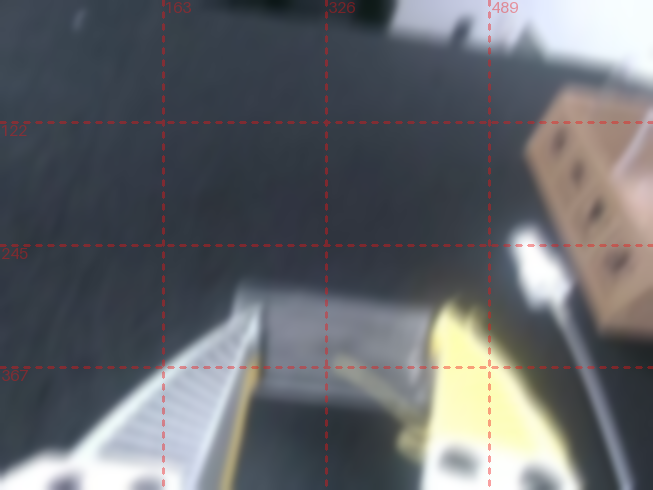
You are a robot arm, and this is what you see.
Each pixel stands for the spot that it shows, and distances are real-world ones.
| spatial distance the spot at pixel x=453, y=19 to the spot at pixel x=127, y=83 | 131 cm |
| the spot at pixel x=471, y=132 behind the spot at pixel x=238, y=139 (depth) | 5 cm |
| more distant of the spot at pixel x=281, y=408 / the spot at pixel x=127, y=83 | the spot at pixel x=127, y=83 |
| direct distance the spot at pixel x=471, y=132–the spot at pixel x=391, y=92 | 7 cm |
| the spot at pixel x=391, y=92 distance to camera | 37 cm |
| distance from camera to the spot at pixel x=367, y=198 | 29 cm |
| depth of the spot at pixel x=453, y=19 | 137 cm |
